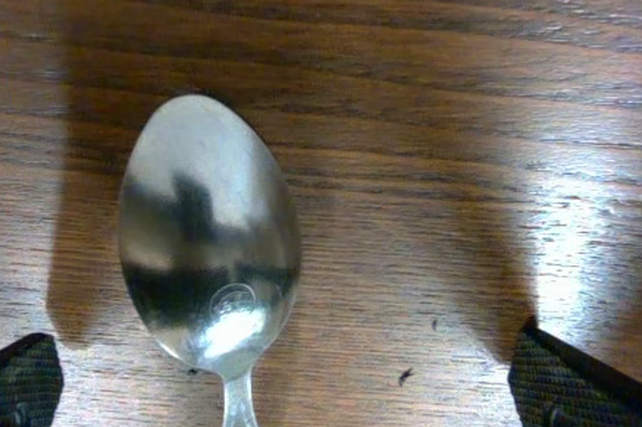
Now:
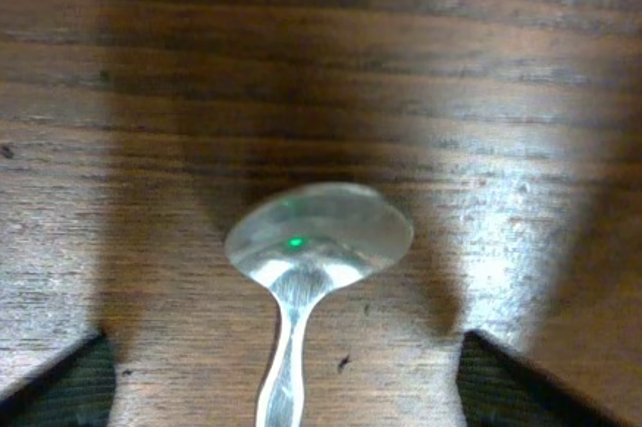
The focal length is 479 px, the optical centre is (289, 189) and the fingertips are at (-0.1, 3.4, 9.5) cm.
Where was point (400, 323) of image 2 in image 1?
[466, 339]
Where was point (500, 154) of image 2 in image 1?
[586, 178]
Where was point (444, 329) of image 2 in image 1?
[510, 348]
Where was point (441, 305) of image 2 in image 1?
[510, 324]
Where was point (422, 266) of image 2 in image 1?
[496, 284]
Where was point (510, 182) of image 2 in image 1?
[594, 206]
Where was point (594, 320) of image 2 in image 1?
out of view
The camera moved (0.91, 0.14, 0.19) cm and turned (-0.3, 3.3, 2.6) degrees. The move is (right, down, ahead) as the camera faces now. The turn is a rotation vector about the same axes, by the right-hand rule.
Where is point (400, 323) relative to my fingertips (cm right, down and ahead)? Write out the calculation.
Same point in image 1: (466, 339)
Lens distortion: small
With the camera's turn undone = (466, 339) rotated by (0.3, -3.3, -2.6) degrees = (441, 326)
Parallax in x = 441 - 400 = 41 px
Pixels from centre = 441 - 289 = 152 px
Depth = (focal length · move right - pixels from centre · move ahead) / parallax = (479 · 0.91 - 152 · 0.19) / 41 = (435.89 - 28.88) / 41 = 407.01 / 41 = 9.9 cm
Right of the camera = (x - centre x) · depth / focal length = (400 - 289) · 9.9 / 479 = 2.3 cm
Down from the camera = (y - centre y) · depth / focal length = (323 - 189) · 9.9 / 479 = 2.8 cm
From the fingertips = (right, down, depth) - fingertips = (2.3, 2.8, 9.9) - (-0.1, 3.4, 9.5) = (2.4, -0.6, 0.4) cm
Is that point where the fingertips would close? maybe
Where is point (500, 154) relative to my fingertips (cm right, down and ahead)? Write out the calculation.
Same point in image 1: (586, 178)
Lens distortion: small
With the camera's turn undone = (586, 178) rotated by (0.3, -3.3, -2.6) degrees = (548, 163)
Parallax in x = 548 - 500 = 48 px
Pixels from centre = 548 - 289 = 259 px
Depth = (focal length · move right - pixels from centre · move ahead) / parallax = (479 · 0.91 - 259 · 0.19) / 48 = (435.89 - 49.21) / 48 = 386.68 / 48 = 8.1 cm
Right of the camera = (x - centre x) · depth / focal length = (500 - 289) · 8.1 / 479 = 3.6 cm
Down from the camera = (y - centre y) · depth / focal length = (154 - 189) · 8.1 / 479 = -0.6 cm
From the fingertips = (right, down, depth) - fingertips = (3.6, -0.6, 8.1) - (-0.1, 3.4, 9.5) = (3.7, -4.0, -1.4) cm
Is that point where the fingertips would close? no
